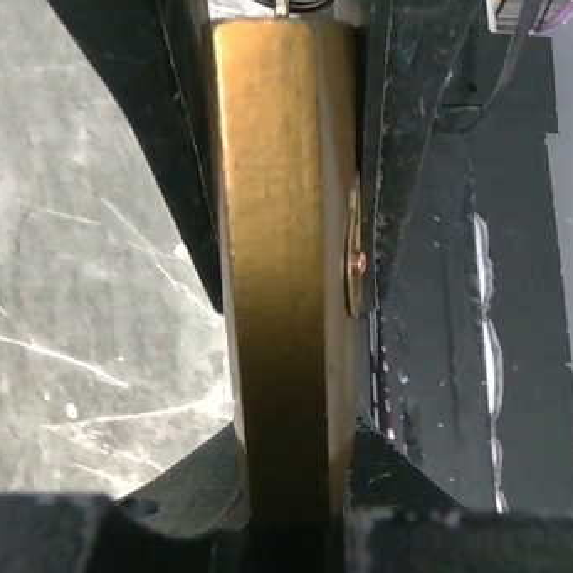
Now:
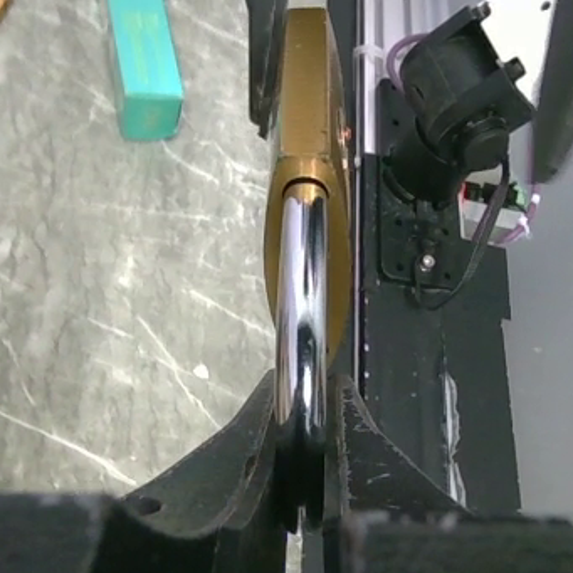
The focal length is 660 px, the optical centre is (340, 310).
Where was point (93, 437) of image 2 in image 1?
[75, 342]
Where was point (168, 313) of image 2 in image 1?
[136, 188]
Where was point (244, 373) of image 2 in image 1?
hidden
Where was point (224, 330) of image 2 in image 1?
hidden
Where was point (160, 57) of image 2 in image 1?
out of view
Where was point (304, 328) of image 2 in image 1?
moved
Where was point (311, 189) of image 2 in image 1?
moved
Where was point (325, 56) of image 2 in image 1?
moved
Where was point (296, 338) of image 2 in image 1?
moved
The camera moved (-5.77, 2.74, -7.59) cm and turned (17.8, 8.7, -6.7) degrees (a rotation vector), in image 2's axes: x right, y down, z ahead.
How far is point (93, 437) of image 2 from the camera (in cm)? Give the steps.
In image 1: (75, 342)
Lens distortion: small
Without the rotation = (75, 342) rotated by (-17.8, -8.7, 6.7) degrees = (-87, 526)
Disparity in x = -87 - 93 = -180 px
Pixels from centre = -87 - 340 = -427 px
Depth = (focal length · move right - pixels from centre · move ahead) / disparity = (660 · (-5.77) - (-427) · (-7.59)) / (-180) = (-3808.2 - 3240.93) / (-180) = -7049.13 / (-180) = 39.2 cm
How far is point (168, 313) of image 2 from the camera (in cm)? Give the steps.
In image 1: (136, 188)
Lens distortion: small
Without the rotation = (136, 188) rotated by (-17.8, -8.7, 6.7) degrees = (28, 364)
Disparity in x = 28 - 168 = -140 px
Pixels from centre = 28 - 340 = -312 px
Depth = (focal length · move right - pixels from centre · move ahead) / disparity = (660 · (-5.77) - (-312) · (-7.59)) / (-140) = (-3808.2 - 2368.08) / (-140) = -6176.28 / (-140) = 44.1 cm
